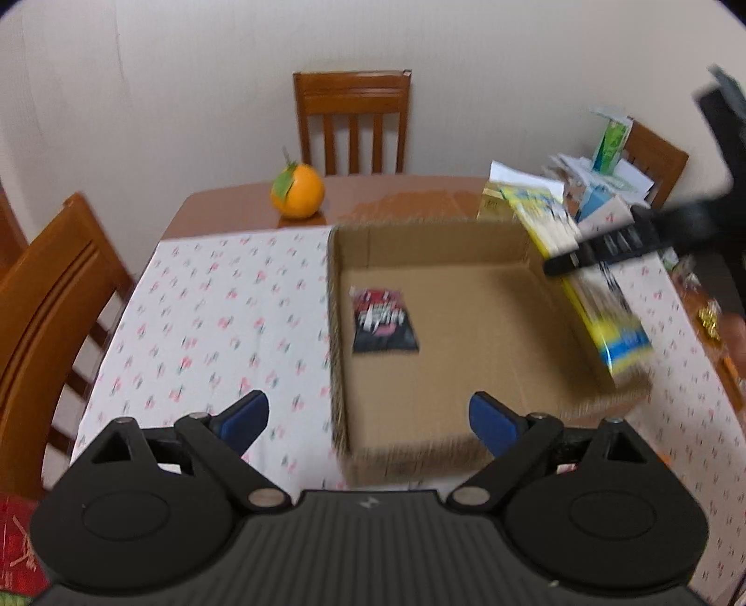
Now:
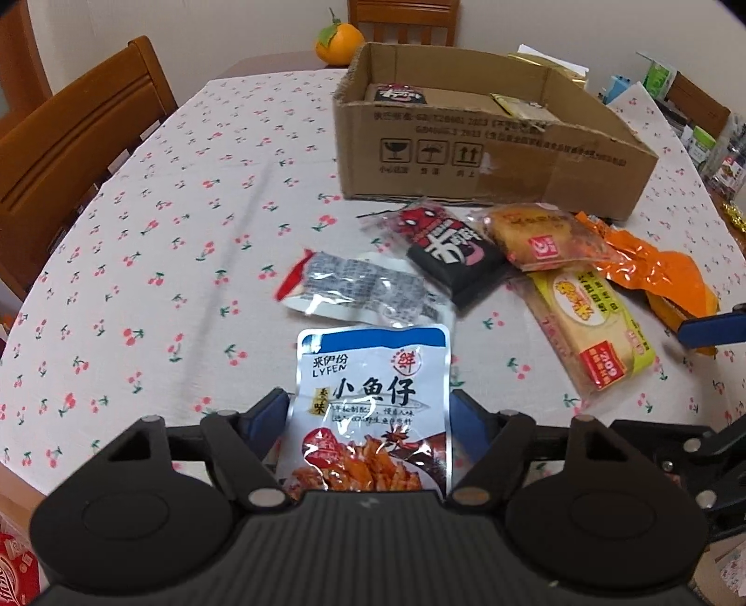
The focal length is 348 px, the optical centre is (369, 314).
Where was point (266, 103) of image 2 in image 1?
[229, 302]
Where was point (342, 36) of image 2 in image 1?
[300, 186]
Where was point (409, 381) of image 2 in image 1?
out of view
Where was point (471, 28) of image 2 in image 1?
[422, 110]
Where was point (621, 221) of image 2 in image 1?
hidden
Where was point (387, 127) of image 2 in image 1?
[393, 461]
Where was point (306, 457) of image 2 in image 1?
out of view
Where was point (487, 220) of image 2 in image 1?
hidden
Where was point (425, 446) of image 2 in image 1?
out of view
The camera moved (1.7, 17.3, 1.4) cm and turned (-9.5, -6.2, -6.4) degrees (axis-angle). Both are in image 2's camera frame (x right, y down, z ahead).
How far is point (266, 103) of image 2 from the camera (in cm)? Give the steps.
Match in image 1: (229, 302)
Lens distortion: too large to triangulate
Depth by eye ~ 36.4 cm
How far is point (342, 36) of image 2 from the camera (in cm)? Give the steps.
Match in image 1: (300, 186)
Lens distortion: too large to triangulate
Depth by eye ~ 40.9 cm
